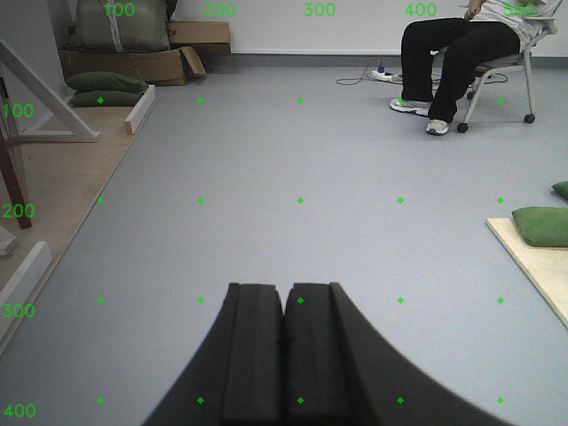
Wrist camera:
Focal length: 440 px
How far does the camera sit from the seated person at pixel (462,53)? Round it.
233 centimeters
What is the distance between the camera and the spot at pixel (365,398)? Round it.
9 centimeters
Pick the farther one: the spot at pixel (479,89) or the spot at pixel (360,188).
The spot at pixel (479,89)
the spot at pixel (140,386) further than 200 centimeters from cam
No
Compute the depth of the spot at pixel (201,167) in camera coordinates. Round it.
217 centimeters
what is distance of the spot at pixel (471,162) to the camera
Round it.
227 centimeters
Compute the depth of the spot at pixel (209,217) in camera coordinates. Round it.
178 centimeters
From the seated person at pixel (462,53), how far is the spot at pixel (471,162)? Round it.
59 centimeters
